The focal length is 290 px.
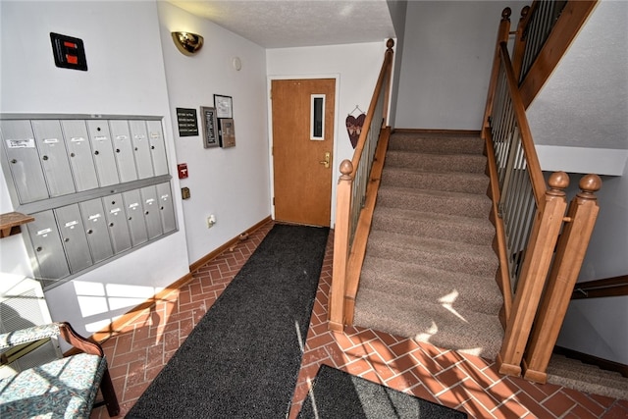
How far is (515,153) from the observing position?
232 centimetres

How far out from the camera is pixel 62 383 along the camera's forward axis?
52.3 inches

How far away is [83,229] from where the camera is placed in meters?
2.01

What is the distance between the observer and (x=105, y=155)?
2.08 metres

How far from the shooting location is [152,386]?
185 cm

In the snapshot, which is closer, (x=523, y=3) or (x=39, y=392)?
(x=39, y=392)

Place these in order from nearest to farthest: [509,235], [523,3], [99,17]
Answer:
[99,17]
[509,235]
[523,3]

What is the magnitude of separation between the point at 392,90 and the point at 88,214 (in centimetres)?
321

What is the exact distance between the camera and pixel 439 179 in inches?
120

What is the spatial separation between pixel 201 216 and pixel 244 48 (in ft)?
6.85

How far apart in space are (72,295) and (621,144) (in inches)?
183

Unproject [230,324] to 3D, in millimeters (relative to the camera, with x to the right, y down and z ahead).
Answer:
(-692, 947, 2404)

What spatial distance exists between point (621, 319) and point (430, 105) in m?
3.17

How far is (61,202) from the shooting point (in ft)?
6.06

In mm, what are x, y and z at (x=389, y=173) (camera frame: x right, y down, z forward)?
(811, -392, 3148)

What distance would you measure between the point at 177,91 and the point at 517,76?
3.32 m

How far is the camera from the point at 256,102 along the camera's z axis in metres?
3.96

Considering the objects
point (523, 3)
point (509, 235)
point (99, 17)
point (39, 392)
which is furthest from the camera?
point (523, 3)

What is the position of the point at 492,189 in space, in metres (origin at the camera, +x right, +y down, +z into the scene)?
(1.68, -0.18, 2.75)

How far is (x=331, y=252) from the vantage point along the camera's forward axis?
366 centimetres

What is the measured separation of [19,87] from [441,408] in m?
2.99

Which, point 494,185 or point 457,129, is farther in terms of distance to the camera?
point 457,129

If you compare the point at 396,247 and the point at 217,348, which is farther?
the point at 396,247
